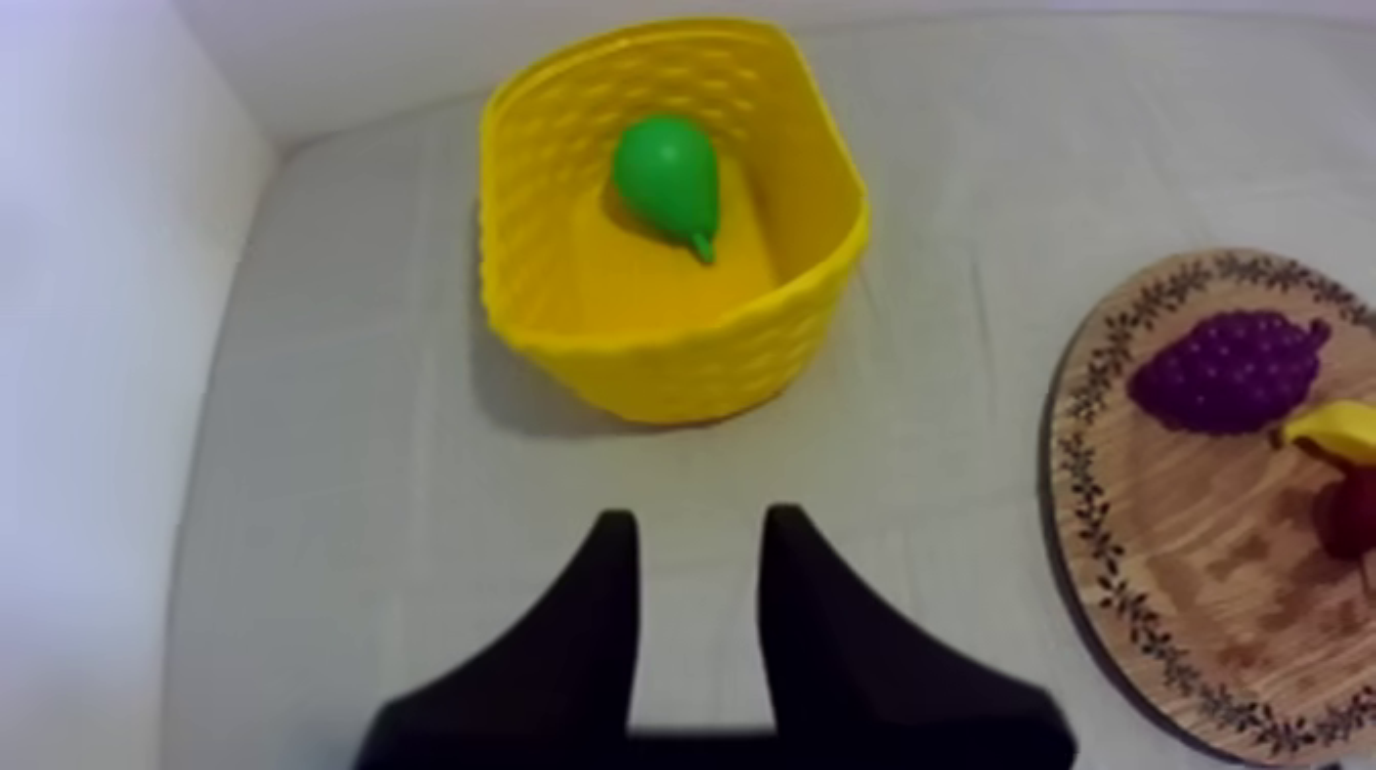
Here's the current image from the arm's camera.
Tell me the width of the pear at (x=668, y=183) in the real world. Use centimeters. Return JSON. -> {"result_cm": 6.7}
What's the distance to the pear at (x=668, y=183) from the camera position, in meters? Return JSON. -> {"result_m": 0.469}
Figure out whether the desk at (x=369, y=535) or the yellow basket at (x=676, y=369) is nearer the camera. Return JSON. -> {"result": "yellow basket"}
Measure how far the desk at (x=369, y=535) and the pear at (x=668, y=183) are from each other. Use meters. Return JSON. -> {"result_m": 0.283}
